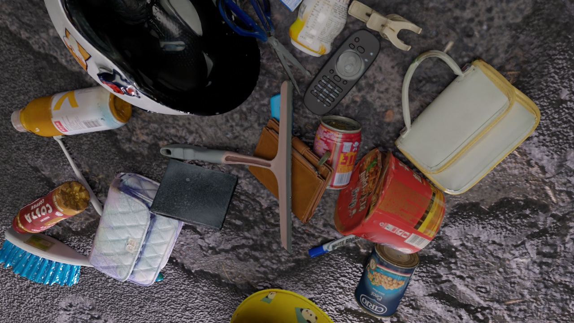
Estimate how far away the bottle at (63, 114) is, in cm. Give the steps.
Edges: (11, 121), (130, 104)
Actual span ≈ 19.0 cm
Span in the image = √((130 - 11)² + (121 - 104)²) = 120 px
Focal length ≈ 410 px
Depth = focal length · actual span / span in the image = 410 · 19.0 / 120 = 64.9 cm
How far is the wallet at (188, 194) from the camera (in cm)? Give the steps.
Edges: (159, 185), (229, 206)
Actual span ≈ 11.9 cm
Span in the image = √((229 - 159)² + (206 - 185)²) = 73 px
Depth = focal length · actual span / span in the image = 410 · 11.9 / 73 = 66.8 cm
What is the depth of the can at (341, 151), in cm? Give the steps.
Edges: (345, 117), (328, 188)
Actual span ≈ 10.9 cm
Span in the image = √((345 - 328)² + (188 - 117)²) = 73 px
Depth = focal length · actual span / span in the image = 410 · 10.9 / 73 = 61.2 cm
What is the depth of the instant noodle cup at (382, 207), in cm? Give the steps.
Edges: (348, 183), (436, 234)
Actual span ≈ 14.7 cm
Span in the image = √((436 - 348)² + (234 - 183)²) = 102 px
Depth = focal length · actual span / span in the image = 410 · 14.7 / 102 = 59.1 cm
